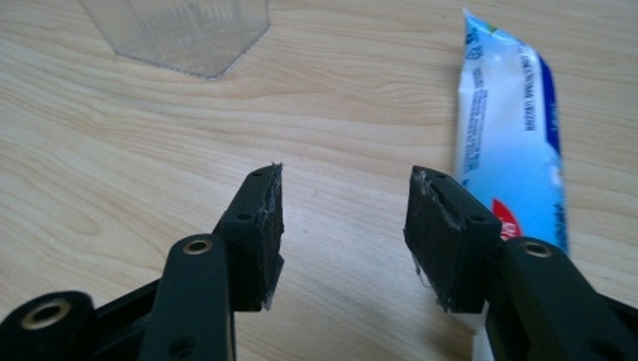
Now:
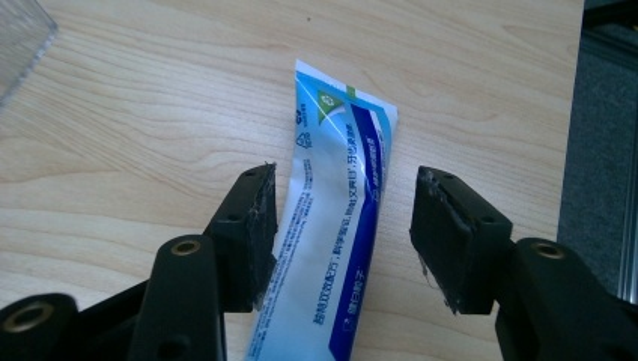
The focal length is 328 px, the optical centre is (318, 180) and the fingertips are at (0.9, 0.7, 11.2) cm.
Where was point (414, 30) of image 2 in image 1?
[527, 21]
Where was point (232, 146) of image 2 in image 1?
[403, 80]
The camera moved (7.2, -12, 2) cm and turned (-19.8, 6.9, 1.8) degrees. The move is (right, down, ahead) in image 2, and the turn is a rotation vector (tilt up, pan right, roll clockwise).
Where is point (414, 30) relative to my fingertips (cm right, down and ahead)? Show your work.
In image 1: (527, 21)
Lens distortion: small
Corrected for the turn = (527, 21) rotated by (19.8, -6.9, -1.8) degrees = (515, -142)
Parallax in y = -142 - 30 = -172 px
Pixels from centre = -142 - 180 = -322 px
Depth = (focal length * move down - pixels from centre * move ahead) / parallax = (328 * (-12) - (-322) * 2) / (-172) = (-3936 - (-644)) / (-172) = -3292 / (-172) = 19.1 cm
Right of the camera = (x - centre x) * depth / focal length = (414 - 318) * 19.1 / 328 = 5.6 cm
Down from the camera = (y - centre y) * depth / focal length = (30 - 180) * 19.1 / 328 = -8.7 cm
Offset = (right, down, depth) - fingertips = (5.6, -8.7, 19.1) - (0.9, 0.7, 11.2) = (4.7, -9.4, 7.9) cm
Between the fingers? no
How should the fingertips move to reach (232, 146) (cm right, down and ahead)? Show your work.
In image 1: (403, 80)
Lens distortion: small
Corrected for the turn = (403, 80) rotated by (19.8, -6.9, -1.8) degrees = (368, -63)
Parallax in y = -63 - 146 = -209 px
Pixels from centre = -63 - 180 = -243 px
Depth = (focal length * move down - pixels from centre * move ahead) / parallax = (328 * (-12) - (-243) * 2) / (-209) = (-3936 - (-486)) / (-209) = -3450 / (-209) = 16.5 cm
Right of the camera = (x - centre x) * depth / focal length = (232 - 318) * 16.5 / 328 = -4.3 cm
Down from the camera = (y - centre y) * depth / focal length = (146 - 180) * 16.5 / 328 = -1.7 cm
Offset = (right, down, depth) - fingertips = (-4.3, -1.7, 16.5) - (0.9, 0.7, 11.2) = (-5.2, -2.4, 5.3) cm
Between the fingers? no
